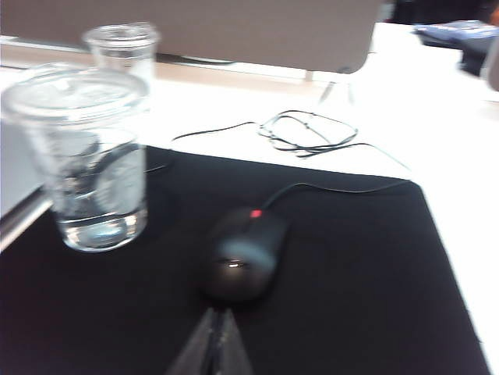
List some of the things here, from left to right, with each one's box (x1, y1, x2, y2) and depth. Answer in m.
black mouse pad: [0, 148, 488, 375], 0.274 m
clear plastic cup: [2, 64, 148, 252], 0.218 m
clear plastic cup: [83, 22, 160, 87], 0.449 m
black computer mouse: [200, 208, 288, 302], 0.252 m

